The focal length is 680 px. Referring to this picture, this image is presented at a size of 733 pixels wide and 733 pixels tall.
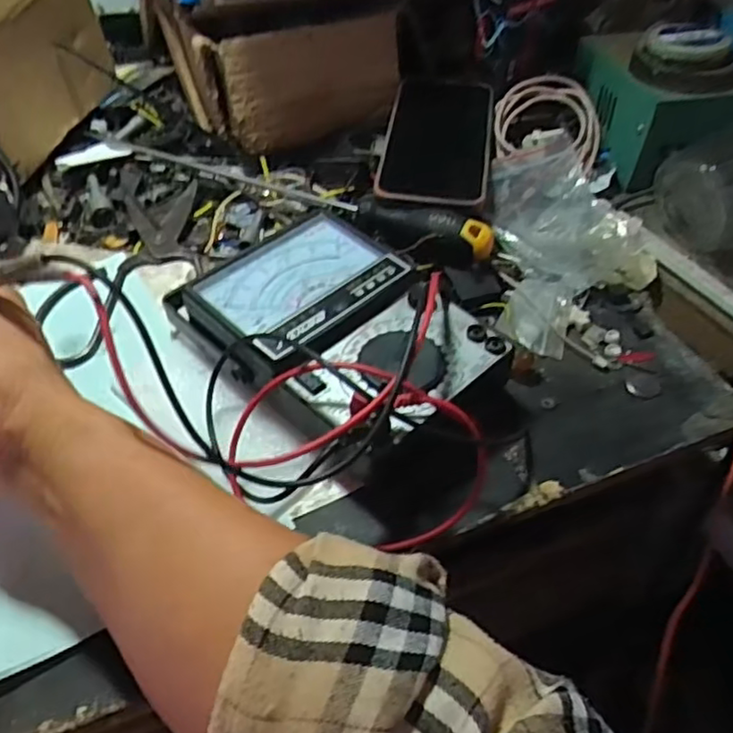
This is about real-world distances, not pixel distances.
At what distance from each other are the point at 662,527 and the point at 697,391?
0.174 m

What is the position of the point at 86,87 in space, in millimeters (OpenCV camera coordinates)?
(-232, -231, 560)

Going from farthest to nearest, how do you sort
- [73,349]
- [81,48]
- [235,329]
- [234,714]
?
[81,48], [73,349], [235,329], [234,714]

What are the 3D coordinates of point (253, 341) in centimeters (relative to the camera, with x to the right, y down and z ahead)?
(-6.0, -1.4, 35.9)

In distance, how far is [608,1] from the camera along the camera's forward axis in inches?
22.53

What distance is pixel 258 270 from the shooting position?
0.406 m

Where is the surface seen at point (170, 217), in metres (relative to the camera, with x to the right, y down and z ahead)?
(-0.147, -0.112, 0.509)

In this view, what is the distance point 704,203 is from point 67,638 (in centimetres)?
44.6

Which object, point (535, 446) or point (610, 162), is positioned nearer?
point (535, 446)

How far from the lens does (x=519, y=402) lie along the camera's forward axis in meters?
0.389

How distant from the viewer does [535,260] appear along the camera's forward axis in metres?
0.460

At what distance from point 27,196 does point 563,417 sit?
0.443 m

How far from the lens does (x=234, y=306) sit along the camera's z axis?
1.269 ft

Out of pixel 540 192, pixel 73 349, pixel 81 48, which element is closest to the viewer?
pixel 73 349

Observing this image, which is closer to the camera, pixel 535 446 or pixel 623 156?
pixel 535 446

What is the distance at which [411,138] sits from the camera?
0.574 metres

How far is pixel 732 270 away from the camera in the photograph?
0.451m

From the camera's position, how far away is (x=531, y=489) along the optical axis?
0.356 metres

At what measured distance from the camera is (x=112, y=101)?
58.0cm

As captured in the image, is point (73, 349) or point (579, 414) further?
point (73, 349)

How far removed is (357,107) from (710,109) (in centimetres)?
25.6

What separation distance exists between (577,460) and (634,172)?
0.252 m

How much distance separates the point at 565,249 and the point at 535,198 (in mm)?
51
